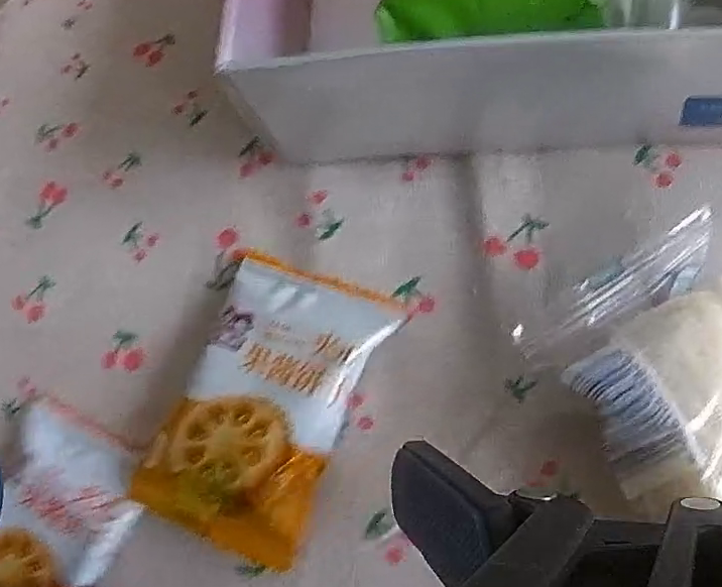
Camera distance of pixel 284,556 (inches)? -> 6.6
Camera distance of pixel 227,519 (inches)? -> 6.8
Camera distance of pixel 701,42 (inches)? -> 5.6
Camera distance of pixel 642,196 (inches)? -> 7.0
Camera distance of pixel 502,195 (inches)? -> 7.5
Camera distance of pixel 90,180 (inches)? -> 9.3
